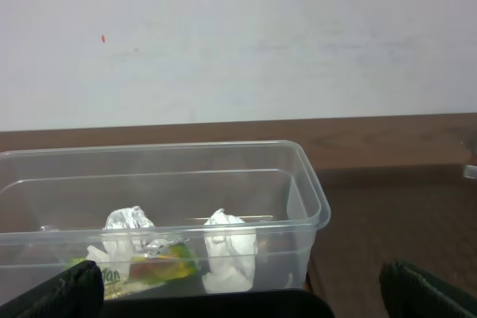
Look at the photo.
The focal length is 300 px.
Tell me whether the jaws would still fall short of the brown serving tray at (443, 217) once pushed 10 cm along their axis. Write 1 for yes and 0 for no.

1

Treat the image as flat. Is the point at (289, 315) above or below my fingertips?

below

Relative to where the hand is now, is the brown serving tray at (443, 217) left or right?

right

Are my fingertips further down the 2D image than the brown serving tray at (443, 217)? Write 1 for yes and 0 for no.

1

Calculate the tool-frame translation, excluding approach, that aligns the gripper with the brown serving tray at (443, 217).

right 24.2 cm and down 13.7 cm

